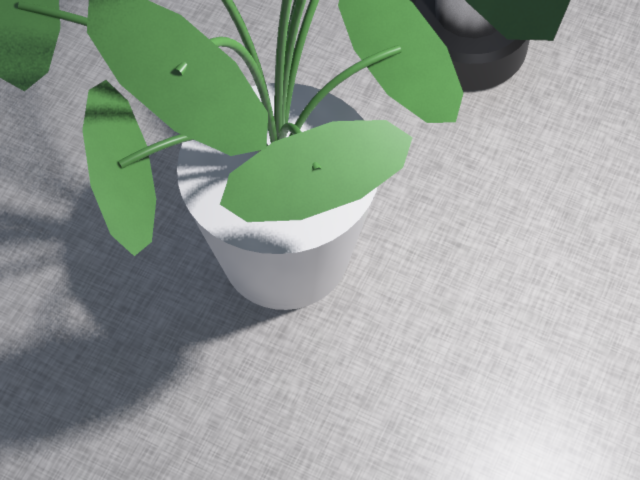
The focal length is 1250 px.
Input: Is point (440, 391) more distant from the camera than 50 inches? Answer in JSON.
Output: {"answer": false}
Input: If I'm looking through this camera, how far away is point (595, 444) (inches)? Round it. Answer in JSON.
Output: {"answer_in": 26}
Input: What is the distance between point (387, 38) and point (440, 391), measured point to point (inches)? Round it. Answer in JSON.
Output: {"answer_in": 8}
